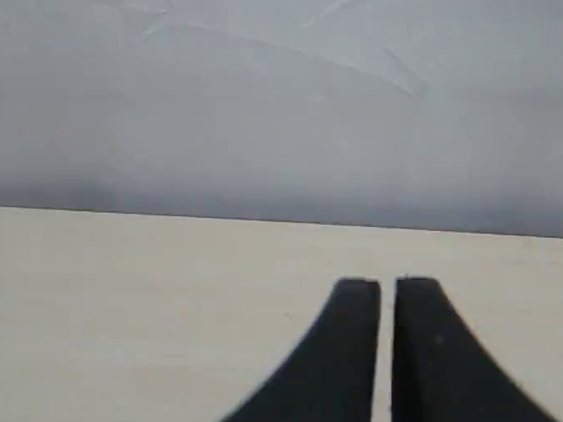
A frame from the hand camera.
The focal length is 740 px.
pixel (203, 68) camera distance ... 67.8 centimetres
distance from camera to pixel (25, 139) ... 73.6 centimetres
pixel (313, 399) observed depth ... 8.0 centimetres
